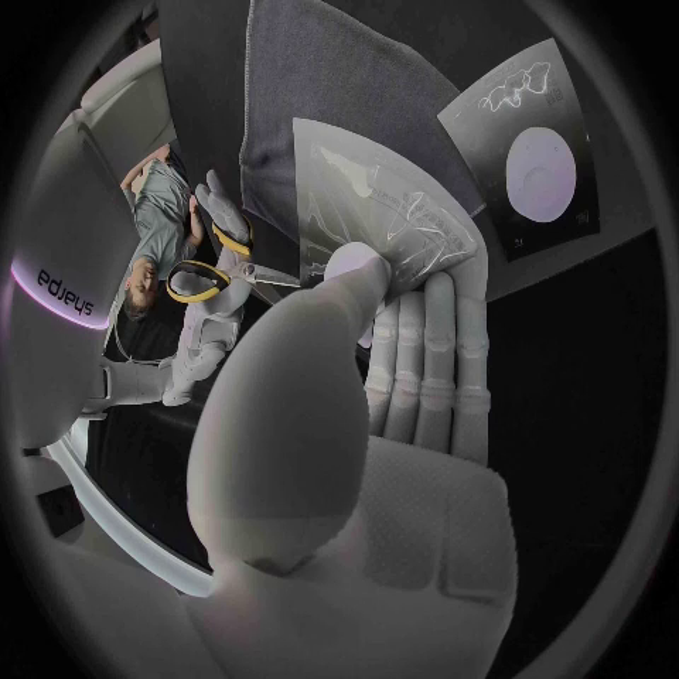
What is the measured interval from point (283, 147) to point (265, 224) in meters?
0.16

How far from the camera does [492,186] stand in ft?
0.43

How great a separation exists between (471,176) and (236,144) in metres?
0.31

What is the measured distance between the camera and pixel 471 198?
160mm

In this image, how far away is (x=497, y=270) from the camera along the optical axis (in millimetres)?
210

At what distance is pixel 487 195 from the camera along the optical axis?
14.3cm

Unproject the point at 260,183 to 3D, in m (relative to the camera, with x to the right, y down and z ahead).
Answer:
(-0.128, -0.200, 0.253)

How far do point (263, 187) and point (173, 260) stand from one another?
3.165ft

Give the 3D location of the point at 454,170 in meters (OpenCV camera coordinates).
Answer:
(0.116, -0.139, 0.147)

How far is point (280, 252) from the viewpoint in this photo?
0.39 meters

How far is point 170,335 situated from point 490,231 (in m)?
1.45

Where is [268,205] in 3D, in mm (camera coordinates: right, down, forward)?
(-127, -186, 288)

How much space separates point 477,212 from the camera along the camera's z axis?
16.9 cm

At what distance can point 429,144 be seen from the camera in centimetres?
14.0

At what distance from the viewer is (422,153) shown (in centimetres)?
15.0

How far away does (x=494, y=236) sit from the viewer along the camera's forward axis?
177 millimetres

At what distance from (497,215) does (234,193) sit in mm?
410
